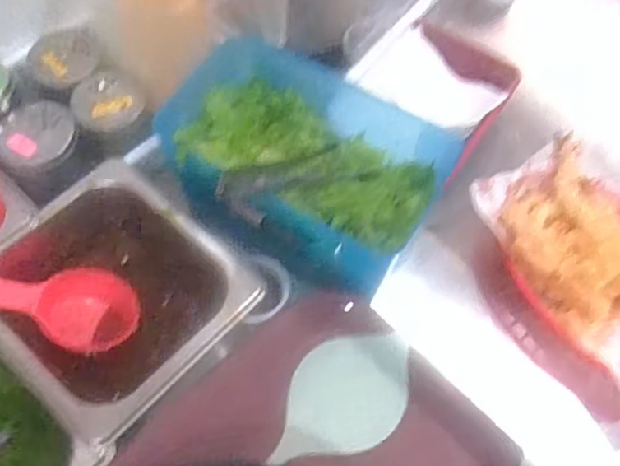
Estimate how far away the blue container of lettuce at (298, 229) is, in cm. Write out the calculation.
Edges: (194, 70), (437, 194)
Actual span ≈ 22.4 cm
Apparent span = √((437 − 194)² + (194 − 70)²) = 273 px
Focal length ≈ 660 px
Distance = focal length × actual span / apparent span = 660 × 22.4 / 273 = 54.2 cm
